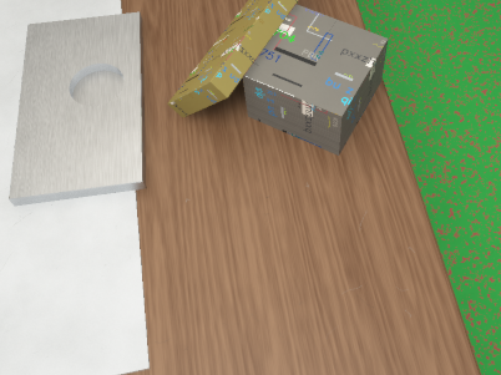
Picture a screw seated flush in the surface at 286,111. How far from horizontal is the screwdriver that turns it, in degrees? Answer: 0 degrees
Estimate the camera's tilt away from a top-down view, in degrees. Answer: 29 degrees
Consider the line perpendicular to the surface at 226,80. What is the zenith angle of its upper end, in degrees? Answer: 41 degrees
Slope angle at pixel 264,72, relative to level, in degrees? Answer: 0 degrees
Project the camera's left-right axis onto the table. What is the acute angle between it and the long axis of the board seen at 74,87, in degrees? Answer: 84 degrees
